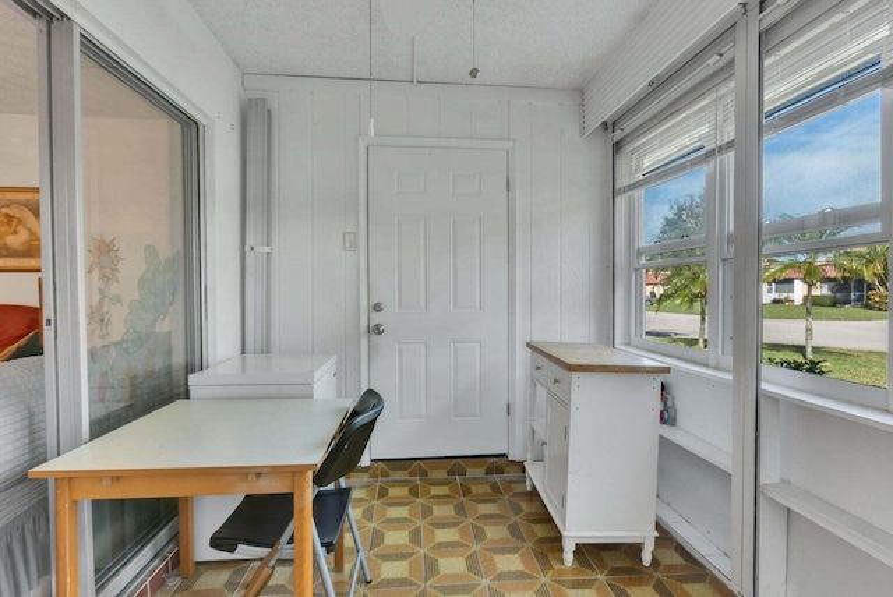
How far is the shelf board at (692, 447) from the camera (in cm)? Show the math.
Edges: (660, 426), (731, 464)
Actual span ≈ 36.6 cm
Apparent span = sqrt((731 - 660)^2 + (464 - 426)^2) = 81 px
Focal length ≈ 420 px
Distance = focal length * actual span / apparent span = 420 * 36.6 / 81 = 189.8 cm
